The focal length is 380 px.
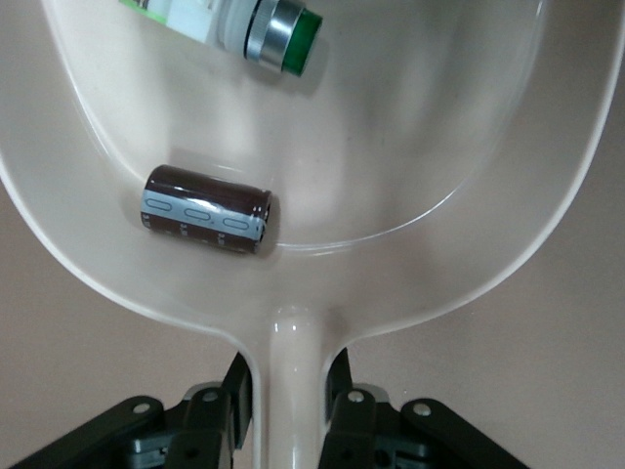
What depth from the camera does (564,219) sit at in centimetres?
19.2

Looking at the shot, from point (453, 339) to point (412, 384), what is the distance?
36mm

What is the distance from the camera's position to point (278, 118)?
18.5 cm

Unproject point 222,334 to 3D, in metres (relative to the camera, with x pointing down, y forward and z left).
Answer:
(0.038, 0.150, 0.037)

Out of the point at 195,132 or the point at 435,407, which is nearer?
the point at 435,407

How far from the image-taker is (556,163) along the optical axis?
0.503 ft

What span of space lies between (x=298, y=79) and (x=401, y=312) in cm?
11.7

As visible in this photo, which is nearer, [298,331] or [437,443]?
[437,443]

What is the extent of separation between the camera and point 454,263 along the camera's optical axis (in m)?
0.17

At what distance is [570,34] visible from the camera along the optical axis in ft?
0.49

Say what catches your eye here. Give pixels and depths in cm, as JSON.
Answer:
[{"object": "capacitor", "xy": [207, 210], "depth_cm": 17.8}, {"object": "pan", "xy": [410, 147], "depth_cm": 18.8}]

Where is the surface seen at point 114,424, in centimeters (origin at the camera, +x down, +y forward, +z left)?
(5.0, 10.2, 5.5)

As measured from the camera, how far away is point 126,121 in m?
0.18

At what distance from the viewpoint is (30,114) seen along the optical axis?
0.14 meters

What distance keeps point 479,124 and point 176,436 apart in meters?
0.17

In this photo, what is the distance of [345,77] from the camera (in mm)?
179

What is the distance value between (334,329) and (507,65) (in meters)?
0.14

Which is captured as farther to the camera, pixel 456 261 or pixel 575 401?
pixel 575 401
